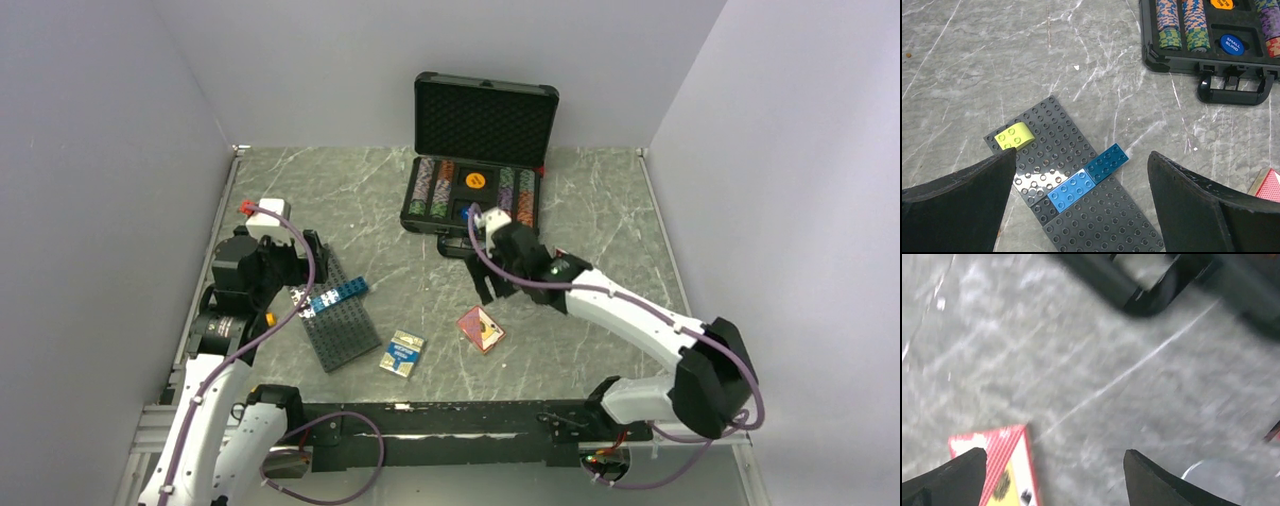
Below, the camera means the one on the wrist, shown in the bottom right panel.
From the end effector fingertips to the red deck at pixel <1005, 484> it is 11.2cm.
